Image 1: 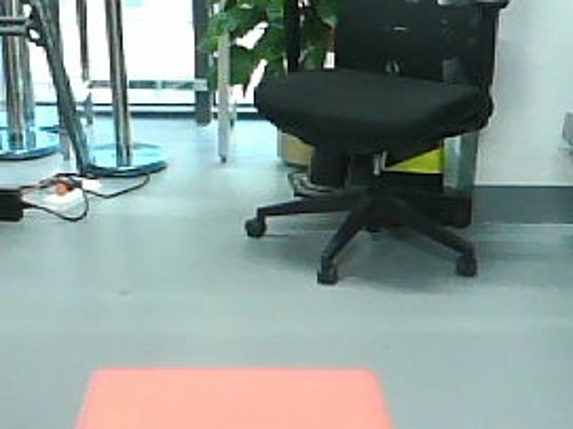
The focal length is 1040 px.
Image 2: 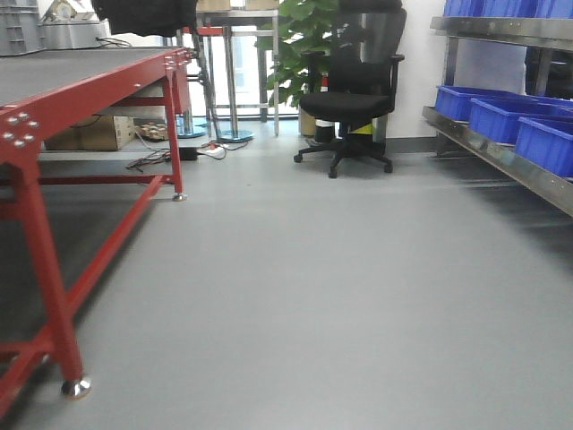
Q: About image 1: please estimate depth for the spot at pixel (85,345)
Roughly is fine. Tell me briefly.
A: Estimated at 2.3 metres.
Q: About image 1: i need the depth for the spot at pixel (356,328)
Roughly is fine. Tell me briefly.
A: Roughly 2.5 metres from the viewpoint.
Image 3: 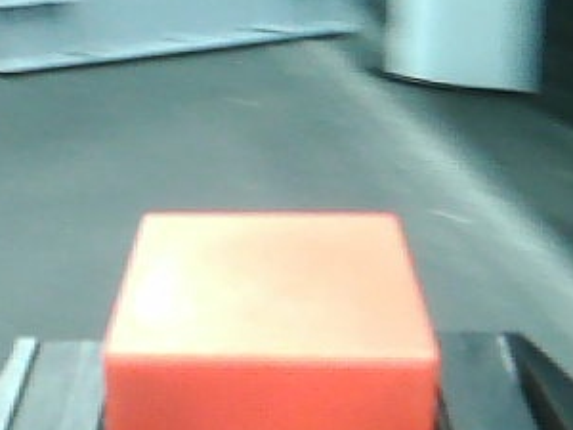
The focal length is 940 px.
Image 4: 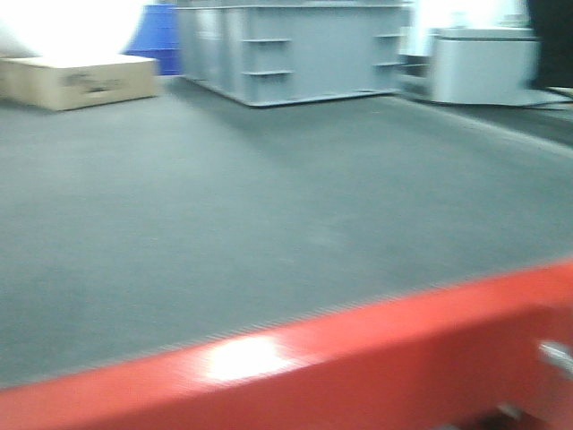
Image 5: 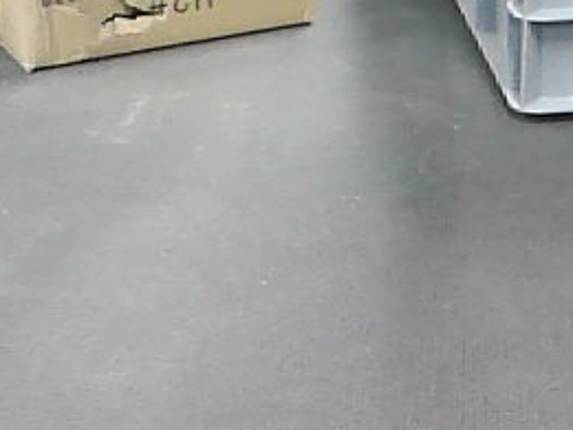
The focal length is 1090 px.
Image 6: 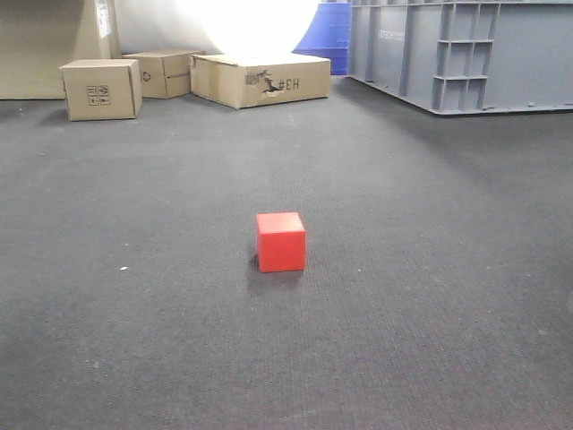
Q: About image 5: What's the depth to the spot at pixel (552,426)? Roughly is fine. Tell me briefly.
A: Looks like 0.4 metres.
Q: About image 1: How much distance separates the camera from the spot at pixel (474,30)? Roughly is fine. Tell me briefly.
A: I'd estimate 2.9 metres.
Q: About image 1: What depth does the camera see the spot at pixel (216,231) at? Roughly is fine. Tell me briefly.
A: It's about 3.1 metres away.
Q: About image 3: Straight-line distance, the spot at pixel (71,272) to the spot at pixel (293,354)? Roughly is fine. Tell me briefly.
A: That's roughly 0.5 metres.
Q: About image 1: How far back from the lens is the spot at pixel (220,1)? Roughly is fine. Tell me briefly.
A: 3.5 metres.
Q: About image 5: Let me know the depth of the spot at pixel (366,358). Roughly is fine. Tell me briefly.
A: I'd estimate 0.5 metres.
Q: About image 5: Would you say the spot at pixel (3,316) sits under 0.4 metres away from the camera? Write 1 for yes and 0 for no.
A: 0
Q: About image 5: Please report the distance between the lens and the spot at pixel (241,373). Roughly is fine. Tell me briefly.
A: Its depth is about 0.5 metres.
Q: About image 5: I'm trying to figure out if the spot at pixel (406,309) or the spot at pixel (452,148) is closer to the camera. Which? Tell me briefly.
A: The spot at pixel (406,309) is in front.
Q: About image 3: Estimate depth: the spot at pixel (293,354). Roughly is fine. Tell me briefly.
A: 0.1 metres, roughly.
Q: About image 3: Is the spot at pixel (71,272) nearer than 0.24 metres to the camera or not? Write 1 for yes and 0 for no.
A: 0
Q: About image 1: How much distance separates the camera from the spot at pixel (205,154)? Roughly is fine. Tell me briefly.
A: About 3.8 metres from the camera.
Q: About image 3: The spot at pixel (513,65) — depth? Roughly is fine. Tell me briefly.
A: Looks like 0.9 metres.
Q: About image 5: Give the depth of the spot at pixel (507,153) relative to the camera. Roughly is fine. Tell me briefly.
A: Depth: 0.7 metres.
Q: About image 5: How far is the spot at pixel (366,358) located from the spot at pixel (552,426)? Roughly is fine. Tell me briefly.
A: Somewhere around 0.1 metres.
